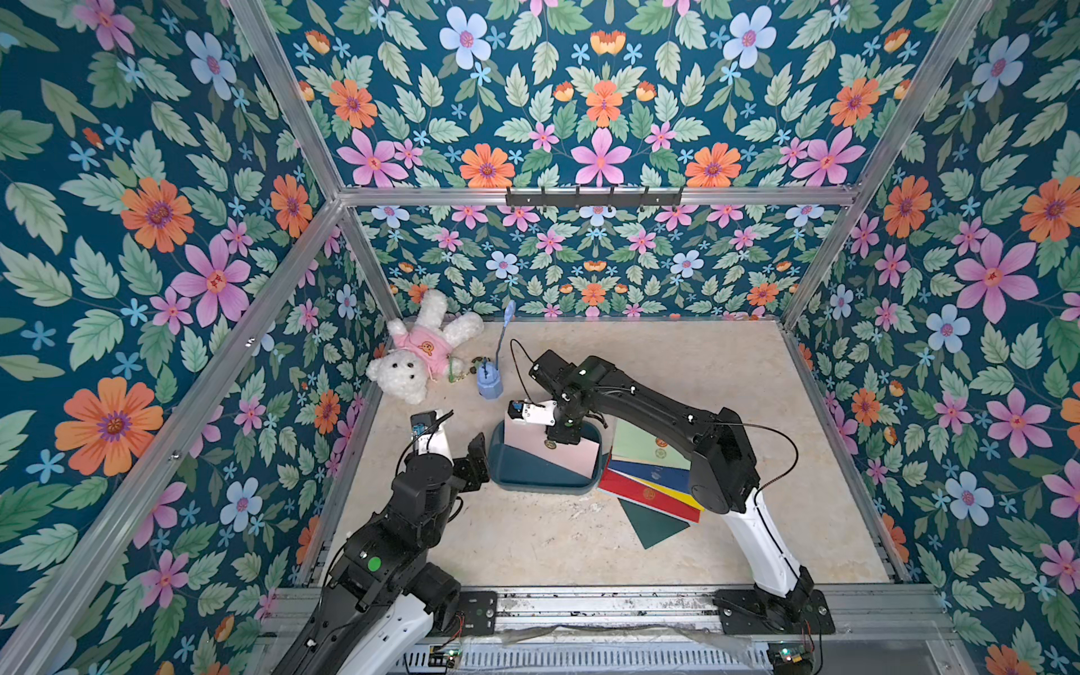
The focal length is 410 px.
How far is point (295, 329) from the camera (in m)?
0.850
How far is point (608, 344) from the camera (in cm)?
117.2
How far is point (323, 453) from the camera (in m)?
0.938
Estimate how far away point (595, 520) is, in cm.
86.5
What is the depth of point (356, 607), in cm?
45.8
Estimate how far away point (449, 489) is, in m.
0.533
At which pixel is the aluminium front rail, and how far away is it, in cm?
(530, 625), 74.0 cm
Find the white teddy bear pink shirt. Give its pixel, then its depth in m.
(421, 354), 1.042 m
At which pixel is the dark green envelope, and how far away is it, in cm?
(650, 526), 85.6 cm
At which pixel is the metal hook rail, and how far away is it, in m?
(611, 199), 0.932 m
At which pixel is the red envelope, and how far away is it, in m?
(614, 483), 0.916 m
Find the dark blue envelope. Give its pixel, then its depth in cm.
(682, 478), 91.2 cm
